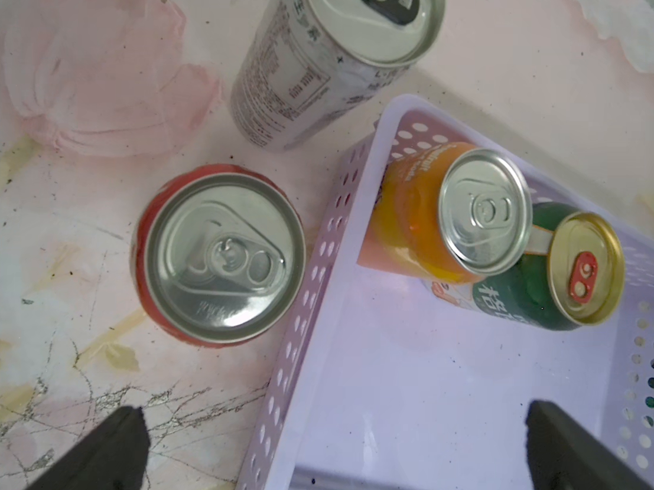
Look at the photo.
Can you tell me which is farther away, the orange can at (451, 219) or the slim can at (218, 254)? The orange can is further.
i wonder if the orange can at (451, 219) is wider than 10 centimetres no
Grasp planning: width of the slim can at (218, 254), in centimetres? It measures about 5.9 centimetres.
